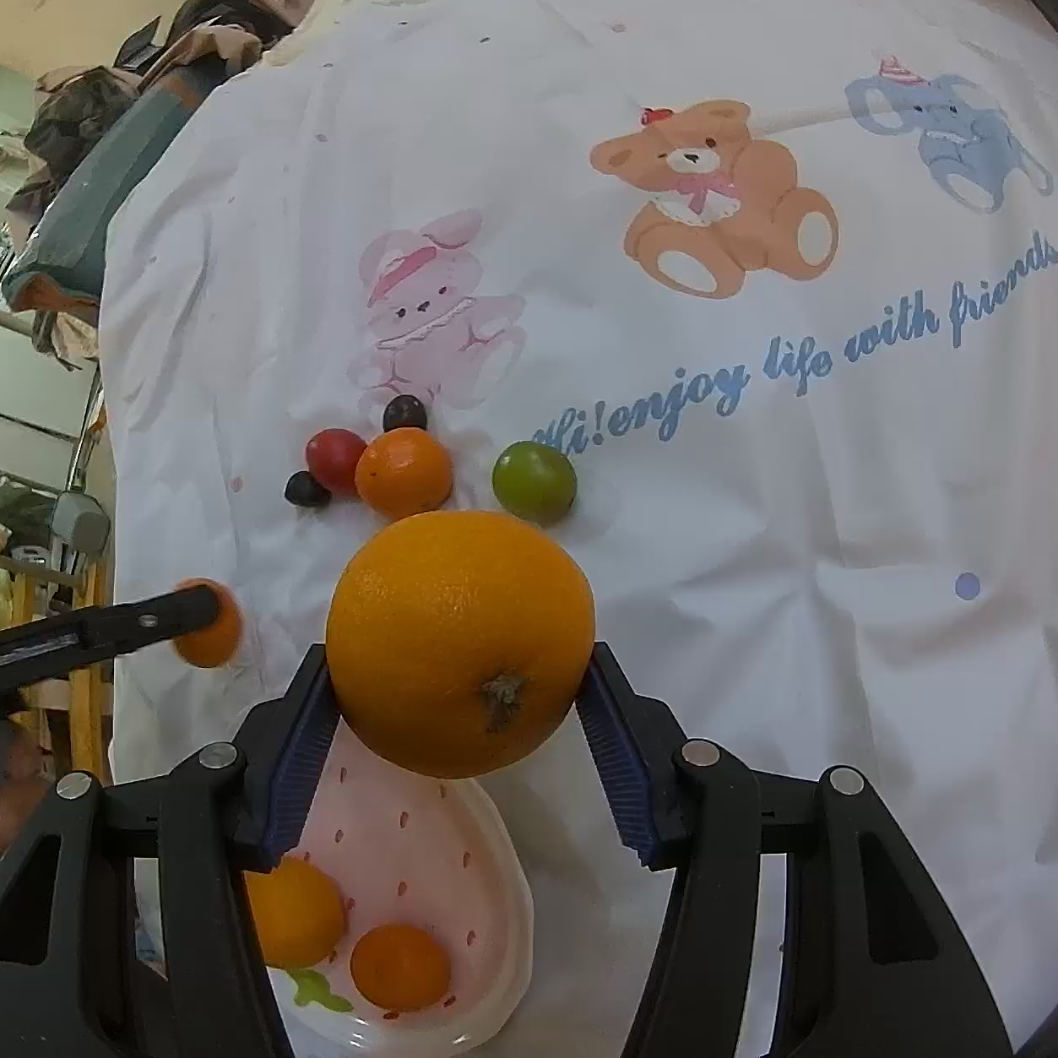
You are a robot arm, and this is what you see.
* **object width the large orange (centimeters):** 5.5
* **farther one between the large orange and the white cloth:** white cloth
